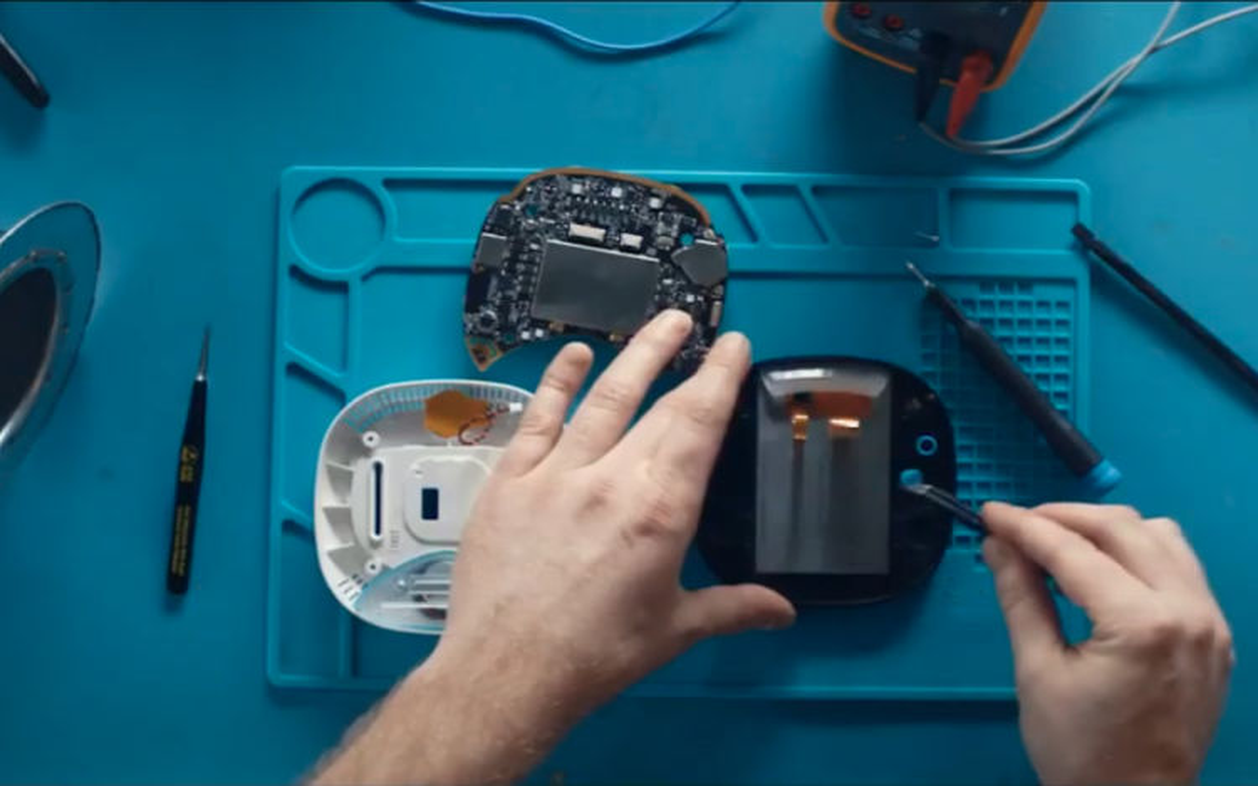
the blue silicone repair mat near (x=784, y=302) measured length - 42.0 cm
